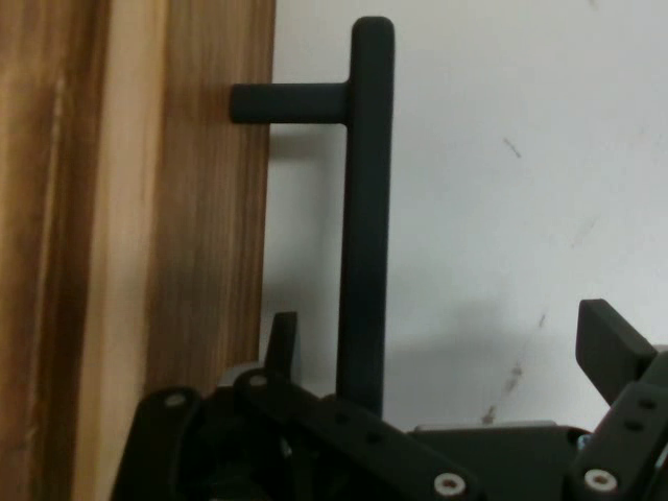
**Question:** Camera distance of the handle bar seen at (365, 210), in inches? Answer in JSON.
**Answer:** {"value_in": 7.8}

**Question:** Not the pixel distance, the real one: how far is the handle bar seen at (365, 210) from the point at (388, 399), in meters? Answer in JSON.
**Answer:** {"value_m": 0.095}

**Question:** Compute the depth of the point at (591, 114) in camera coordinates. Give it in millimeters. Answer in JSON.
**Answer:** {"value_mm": 258}

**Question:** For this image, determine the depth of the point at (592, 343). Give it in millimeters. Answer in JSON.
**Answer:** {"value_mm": 172}

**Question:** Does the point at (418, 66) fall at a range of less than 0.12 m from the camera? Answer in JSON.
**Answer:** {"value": false}

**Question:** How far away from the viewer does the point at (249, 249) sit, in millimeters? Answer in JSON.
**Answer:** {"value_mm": 246}

